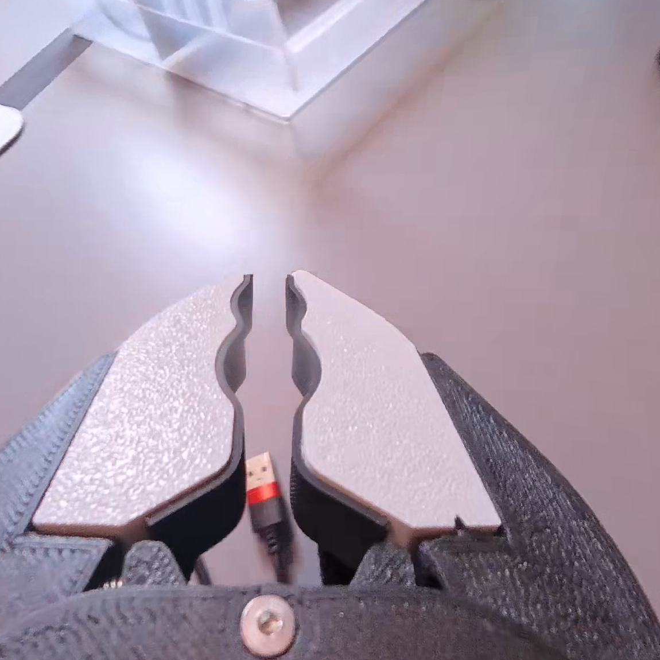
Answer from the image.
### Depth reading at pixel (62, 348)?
about 22.2 centimetres

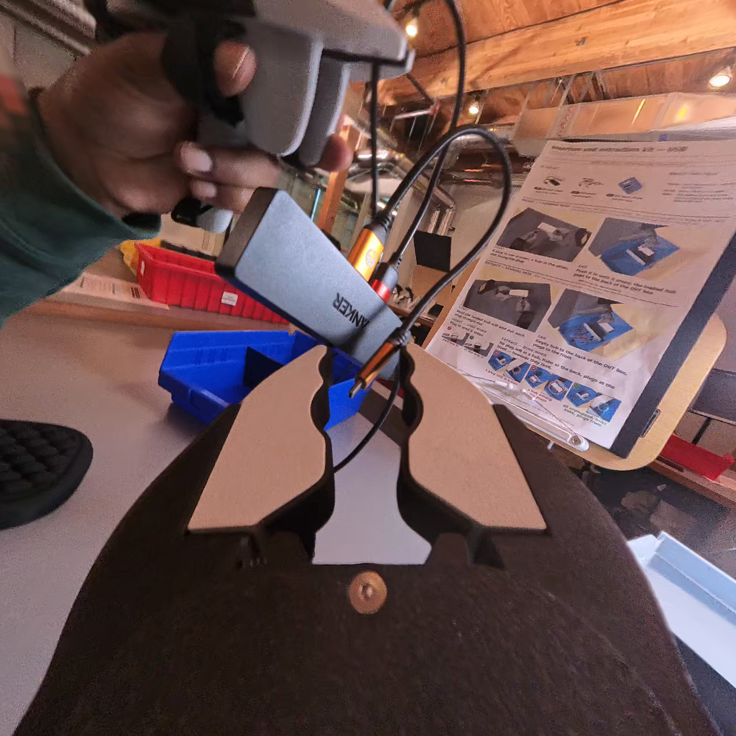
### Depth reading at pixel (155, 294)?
about 78.6 centimetres

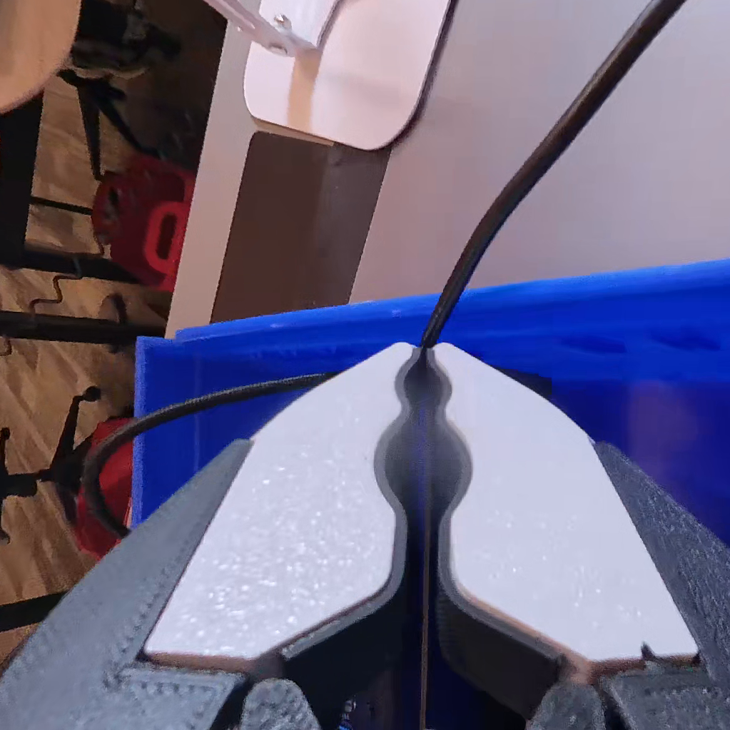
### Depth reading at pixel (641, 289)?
about 10.2 centimetres

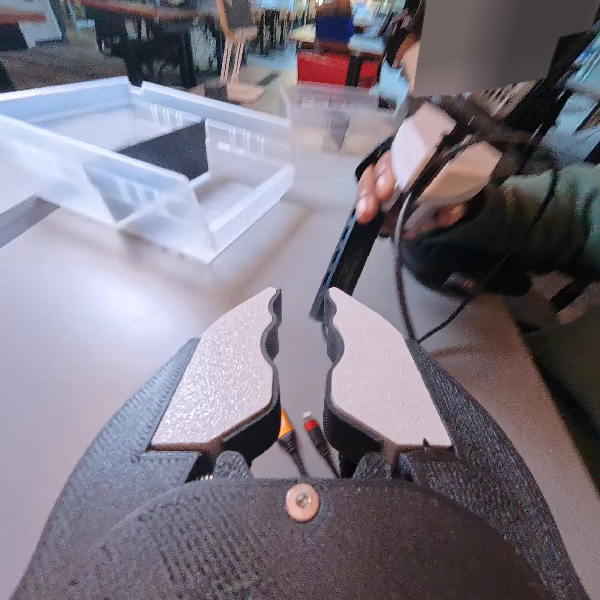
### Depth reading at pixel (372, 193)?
about 18.9 centimetres

